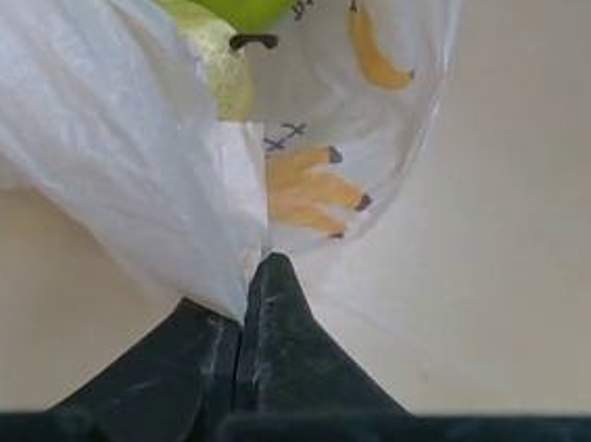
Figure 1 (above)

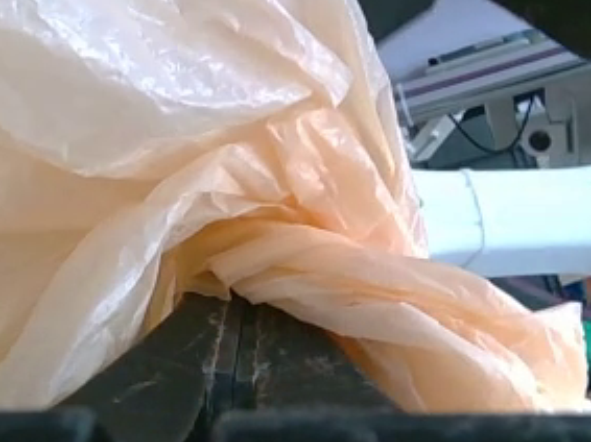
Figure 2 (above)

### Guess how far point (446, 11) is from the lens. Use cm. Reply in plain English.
Point (446, 11) lies at roughly 72.7 cm from the camera.

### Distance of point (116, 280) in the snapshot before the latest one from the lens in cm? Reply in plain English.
The range from the camera to point (116, 280) in the snapshot before the latest one is 32.9 cm.

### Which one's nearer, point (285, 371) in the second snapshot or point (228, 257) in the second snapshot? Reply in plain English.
Between point (285, 371) in the second snapshot and point (228, 257) in the second snapshot, the lens is nearest to point (285, 371) in the second snapshot.

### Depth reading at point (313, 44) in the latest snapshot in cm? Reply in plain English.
The range from the camera to point (313, 44) in the latest snapshot is 12.8 cm.

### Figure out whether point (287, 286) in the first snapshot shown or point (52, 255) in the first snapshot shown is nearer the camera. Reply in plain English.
When point (52, 255) in the first snapshot shown and point (287, 286) in the first snapshot shown are compared by distance to the camera, the closer is point (287, 286) in the first snapshot shown.

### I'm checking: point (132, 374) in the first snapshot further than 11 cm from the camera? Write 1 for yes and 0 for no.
0

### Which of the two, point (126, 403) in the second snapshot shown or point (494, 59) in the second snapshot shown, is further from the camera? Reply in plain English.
In terms of distance to the camera, between point (126, 403) in the second snapshot shown and point (494, 59) in the second snapshot shown the larger belongs to point (494, 59) in the second snapshot shown.

